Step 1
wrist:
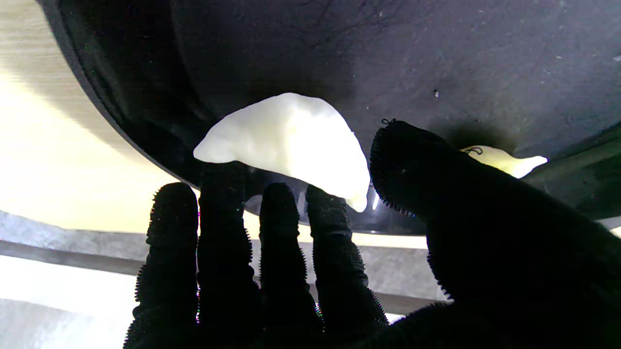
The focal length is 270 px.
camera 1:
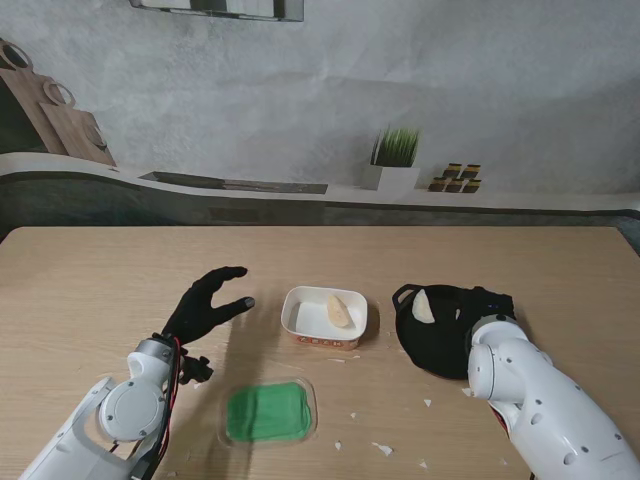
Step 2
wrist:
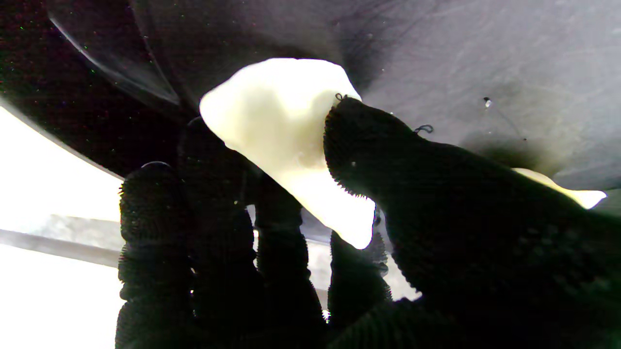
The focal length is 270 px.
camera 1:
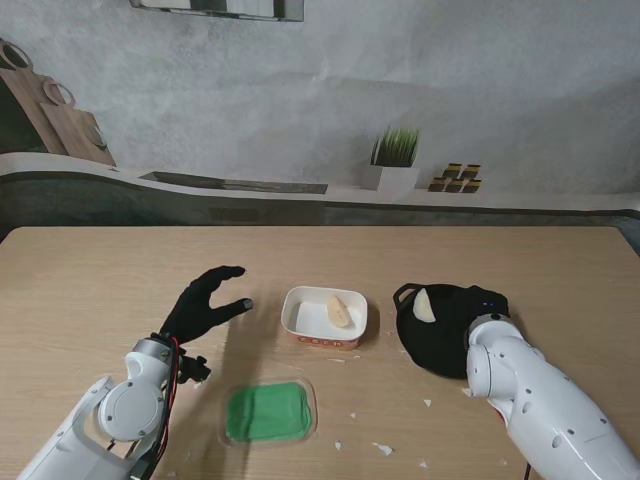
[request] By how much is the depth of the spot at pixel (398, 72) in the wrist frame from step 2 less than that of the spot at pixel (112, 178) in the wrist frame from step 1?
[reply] 16 cm
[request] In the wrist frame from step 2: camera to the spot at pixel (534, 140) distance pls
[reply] 9 cm
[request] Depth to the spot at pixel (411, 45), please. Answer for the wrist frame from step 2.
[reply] 7 cm
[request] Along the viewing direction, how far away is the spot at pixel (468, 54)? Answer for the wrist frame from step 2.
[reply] 7 cm
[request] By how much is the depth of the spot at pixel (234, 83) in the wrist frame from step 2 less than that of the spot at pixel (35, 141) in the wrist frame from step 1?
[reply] 9 cm
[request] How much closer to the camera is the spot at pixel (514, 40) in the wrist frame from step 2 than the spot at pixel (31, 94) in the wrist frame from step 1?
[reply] 7 cm
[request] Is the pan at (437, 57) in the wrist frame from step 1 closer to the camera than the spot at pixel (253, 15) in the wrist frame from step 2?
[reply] No
